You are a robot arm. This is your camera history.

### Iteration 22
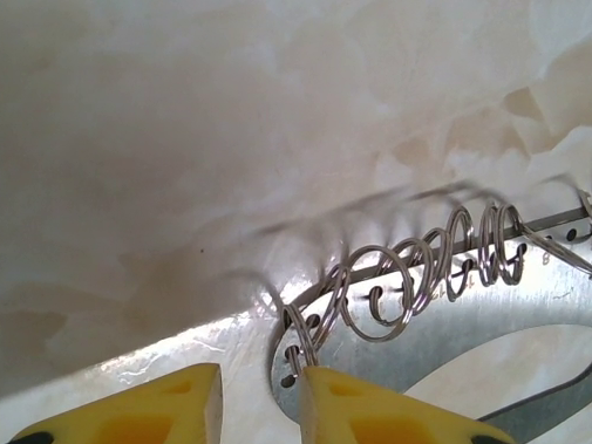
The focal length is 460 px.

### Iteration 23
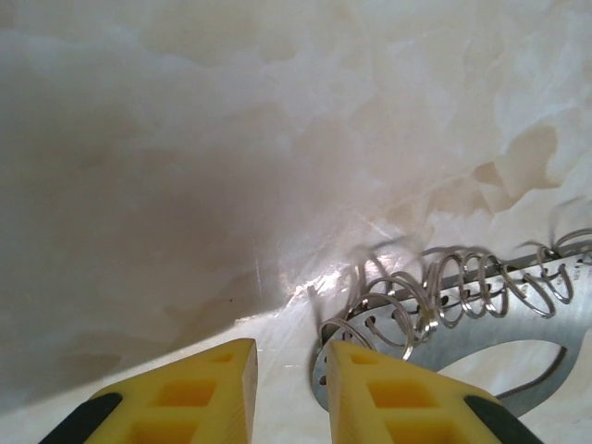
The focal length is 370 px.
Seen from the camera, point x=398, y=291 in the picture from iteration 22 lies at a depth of 5.1 inches.
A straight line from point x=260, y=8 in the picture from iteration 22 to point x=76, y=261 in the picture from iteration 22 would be 2.6 inches long.
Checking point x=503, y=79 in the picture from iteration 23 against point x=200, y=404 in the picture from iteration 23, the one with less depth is point x=200, y=404 in the picture from iteration 23.
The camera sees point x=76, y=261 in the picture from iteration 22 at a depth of 3.6 inches.
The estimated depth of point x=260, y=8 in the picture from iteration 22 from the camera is 3.7 inches.
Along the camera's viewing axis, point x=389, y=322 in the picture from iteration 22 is 5.1 inches out.
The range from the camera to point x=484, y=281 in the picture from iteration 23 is 5.3 inches.
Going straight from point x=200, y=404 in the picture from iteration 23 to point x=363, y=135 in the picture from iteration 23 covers 3.1 inches.
